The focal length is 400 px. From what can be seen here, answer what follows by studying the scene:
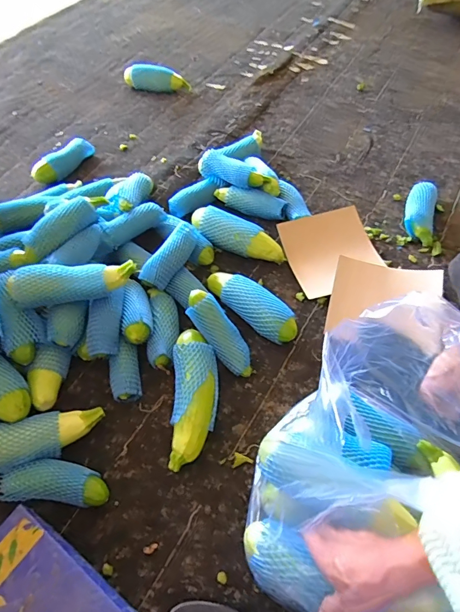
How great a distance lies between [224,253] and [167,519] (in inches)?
23.90

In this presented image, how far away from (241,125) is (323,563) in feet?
4.228

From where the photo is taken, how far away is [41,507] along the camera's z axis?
0.696 meters

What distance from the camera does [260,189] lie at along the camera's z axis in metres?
1.069

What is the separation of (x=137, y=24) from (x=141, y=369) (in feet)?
5.872

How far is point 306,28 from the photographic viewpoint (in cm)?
176.6

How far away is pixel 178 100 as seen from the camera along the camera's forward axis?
147.6cm

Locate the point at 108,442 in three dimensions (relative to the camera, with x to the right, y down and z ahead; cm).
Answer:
(-23.3, 26.2, 76.2)

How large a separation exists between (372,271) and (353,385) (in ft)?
1.059

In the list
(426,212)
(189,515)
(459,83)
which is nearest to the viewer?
(189,515)

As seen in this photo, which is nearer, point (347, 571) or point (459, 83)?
point (347, 571)

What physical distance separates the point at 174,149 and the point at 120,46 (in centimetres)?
82.9

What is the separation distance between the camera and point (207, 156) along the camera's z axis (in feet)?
3.750

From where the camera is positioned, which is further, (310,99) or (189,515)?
(310,99)

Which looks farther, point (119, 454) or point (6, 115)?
point (6, 115)

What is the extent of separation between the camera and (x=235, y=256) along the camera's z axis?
1.008m

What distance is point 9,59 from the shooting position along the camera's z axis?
5.613 ft

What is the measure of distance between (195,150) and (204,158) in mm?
163

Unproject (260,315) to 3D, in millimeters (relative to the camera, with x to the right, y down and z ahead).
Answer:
(64, 19, 839)

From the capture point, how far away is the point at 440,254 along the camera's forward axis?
38.39 inches

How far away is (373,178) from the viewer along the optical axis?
1174 mm

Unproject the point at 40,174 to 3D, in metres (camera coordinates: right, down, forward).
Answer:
(-0.570, -0.394, 1.187)

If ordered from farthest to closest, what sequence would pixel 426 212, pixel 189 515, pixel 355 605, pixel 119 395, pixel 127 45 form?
pixel 127 45 → pixel 426 212 → pixel 119 395 → pixel 189 515 → pixel 355 605
